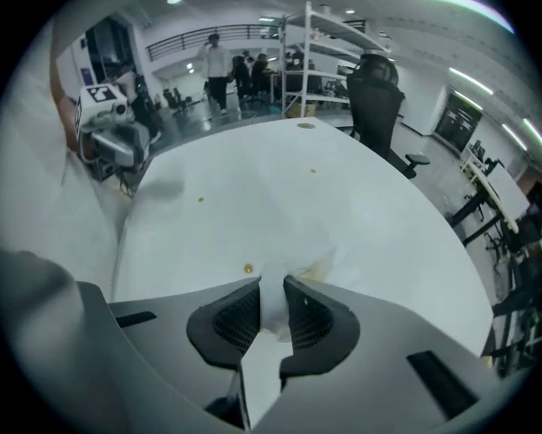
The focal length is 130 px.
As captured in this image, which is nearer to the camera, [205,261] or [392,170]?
[205,261]

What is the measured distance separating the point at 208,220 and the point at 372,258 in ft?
0.736

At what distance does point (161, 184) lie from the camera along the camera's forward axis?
0.814 feet

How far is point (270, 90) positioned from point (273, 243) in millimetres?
3835

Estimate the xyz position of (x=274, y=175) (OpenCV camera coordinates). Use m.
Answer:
(0.006, -0.074, 0.227)

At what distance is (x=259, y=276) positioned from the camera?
13.5 centimetres

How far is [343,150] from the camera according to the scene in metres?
0.269

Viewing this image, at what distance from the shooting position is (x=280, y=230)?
0.544 feet

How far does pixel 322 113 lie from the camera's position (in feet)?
7.444

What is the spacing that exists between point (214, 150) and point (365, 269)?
1.270 feet

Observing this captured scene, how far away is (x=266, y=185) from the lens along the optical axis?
0.214m

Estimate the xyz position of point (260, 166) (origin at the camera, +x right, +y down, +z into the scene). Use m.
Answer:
(-0.021, -0.098, 0.245)

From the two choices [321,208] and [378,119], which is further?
[378,119]

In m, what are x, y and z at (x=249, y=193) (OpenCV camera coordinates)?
(-0.035, -0.037, 0.206)

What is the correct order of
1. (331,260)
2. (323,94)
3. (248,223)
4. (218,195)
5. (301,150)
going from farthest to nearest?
(323,94) > (301,150) > (218,195) > (248,223) > (331,260)

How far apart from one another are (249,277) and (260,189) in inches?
5.24

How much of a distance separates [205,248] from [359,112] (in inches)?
40.47

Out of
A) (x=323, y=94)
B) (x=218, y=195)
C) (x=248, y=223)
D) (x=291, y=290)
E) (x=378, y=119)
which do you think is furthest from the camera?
(x=323, y=94)

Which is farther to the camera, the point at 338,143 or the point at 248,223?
the point at 338,143

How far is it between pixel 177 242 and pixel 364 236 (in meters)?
0.254

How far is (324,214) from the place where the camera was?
0.174m

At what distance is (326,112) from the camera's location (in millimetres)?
2320

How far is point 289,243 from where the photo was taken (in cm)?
15.4
